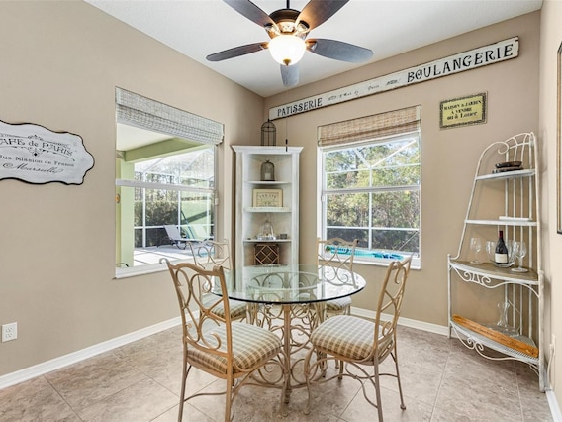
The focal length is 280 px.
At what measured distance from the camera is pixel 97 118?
2.44 m

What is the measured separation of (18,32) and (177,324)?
2.79 metres

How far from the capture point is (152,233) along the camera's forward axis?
2997mm

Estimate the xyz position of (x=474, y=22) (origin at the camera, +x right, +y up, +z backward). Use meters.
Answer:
(1.74, 1.69, -2.44)

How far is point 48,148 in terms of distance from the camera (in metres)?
2.15

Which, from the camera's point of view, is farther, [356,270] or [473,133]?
[356,270]

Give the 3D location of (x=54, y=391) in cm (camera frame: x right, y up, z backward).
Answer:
(-151, -121, -190)

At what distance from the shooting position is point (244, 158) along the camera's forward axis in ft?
12.0

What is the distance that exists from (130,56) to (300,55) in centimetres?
183

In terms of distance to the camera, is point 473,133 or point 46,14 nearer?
point 46,14

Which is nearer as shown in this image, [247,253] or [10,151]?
[10,151]

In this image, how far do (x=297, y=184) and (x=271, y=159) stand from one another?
0.59 meters

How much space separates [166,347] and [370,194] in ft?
8.66

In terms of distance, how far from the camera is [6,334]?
77.5 inches

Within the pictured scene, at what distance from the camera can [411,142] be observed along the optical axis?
9.86 ft

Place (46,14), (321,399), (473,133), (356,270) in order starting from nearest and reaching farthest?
1. (321,399)
2. (46,14)
3. (473,133)
4. (356,270)

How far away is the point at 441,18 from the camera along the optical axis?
2.41 metres

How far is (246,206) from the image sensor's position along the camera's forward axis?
3671 millimetres

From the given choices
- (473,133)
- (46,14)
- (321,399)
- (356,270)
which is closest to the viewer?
(321,399)

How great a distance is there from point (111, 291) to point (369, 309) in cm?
267

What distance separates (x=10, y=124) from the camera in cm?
199

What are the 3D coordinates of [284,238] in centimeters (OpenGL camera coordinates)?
(5, -36, -371)

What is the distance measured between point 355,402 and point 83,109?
2998 millimetres
